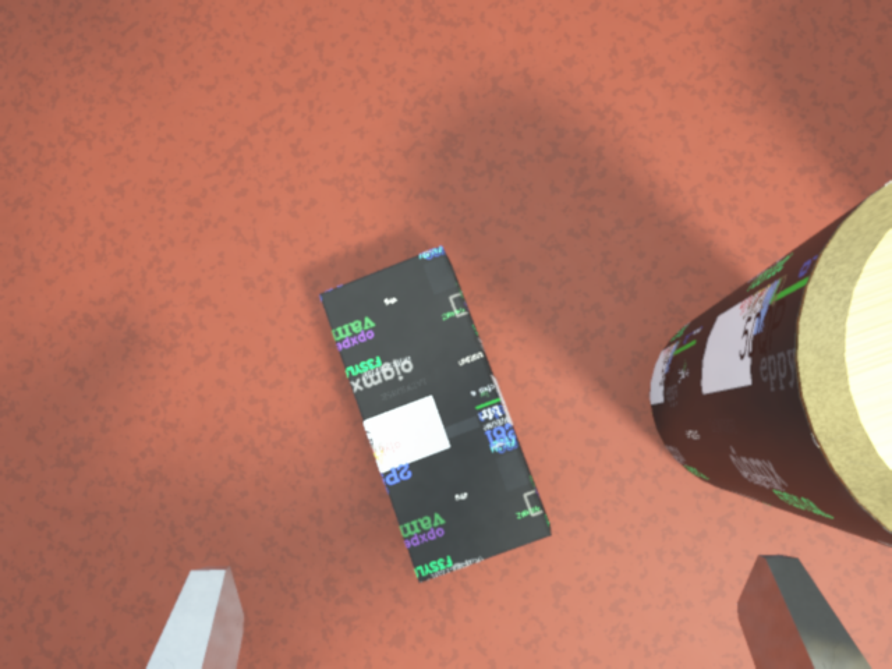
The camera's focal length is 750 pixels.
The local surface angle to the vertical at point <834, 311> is 45 degrees.
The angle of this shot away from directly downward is 10 degrees.
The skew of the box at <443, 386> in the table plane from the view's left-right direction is 70 degrees.
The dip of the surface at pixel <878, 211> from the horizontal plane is 45 degrees.
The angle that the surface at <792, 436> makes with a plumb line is 0 degrees.
